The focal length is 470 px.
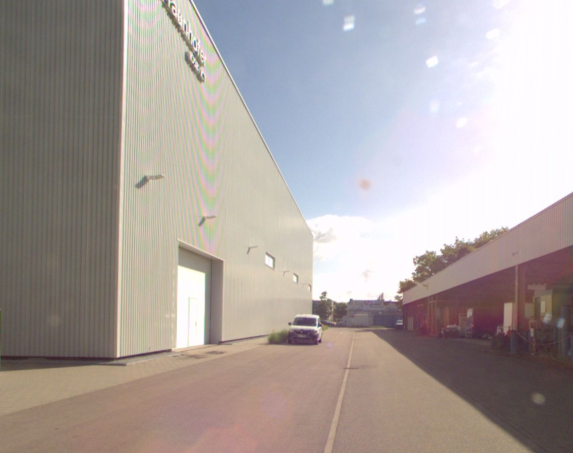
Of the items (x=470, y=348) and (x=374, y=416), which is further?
(x=470, y=348)

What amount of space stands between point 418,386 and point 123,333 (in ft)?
30.8

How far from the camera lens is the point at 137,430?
6070mm

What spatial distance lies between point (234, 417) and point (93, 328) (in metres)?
9.13

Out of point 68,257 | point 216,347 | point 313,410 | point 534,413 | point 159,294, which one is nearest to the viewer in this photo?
point 534,413

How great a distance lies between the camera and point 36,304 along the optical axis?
1509 cm

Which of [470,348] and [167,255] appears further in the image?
[470,348]

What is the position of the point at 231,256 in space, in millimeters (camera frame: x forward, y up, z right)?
(27212, -1746, -2962)

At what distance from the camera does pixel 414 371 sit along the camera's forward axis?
42.4 feet

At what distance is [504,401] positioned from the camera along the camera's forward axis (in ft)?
24.9

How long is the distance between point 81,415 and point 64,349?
852 cm

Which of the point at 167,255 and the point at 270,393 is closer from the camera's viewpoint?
the point at 270,393

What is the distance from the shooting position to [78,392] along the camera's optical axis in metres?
9.02

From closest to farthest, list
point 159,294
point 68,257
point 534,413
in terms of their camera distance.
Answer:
1. point 534,413
2. point 68,257
3. point 159,294

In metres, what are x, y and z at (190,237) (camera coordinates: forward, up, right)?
(21.09, -0.58, -3.95)

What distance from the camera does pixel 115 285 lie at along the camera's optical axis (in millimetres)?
14798

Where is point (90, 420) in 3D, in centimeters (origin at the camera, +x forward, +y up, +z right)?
(667, -267, -270)

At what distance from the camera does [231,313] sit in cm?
2695

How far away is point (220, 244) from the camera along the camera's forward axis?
83.3ft

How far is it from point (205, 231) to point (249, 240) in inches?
345

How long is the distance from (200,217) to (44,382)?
12.6 m

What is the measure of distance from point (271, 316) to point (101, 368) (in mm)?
26242

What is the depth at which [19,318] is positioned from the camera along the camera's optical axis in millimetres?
15091
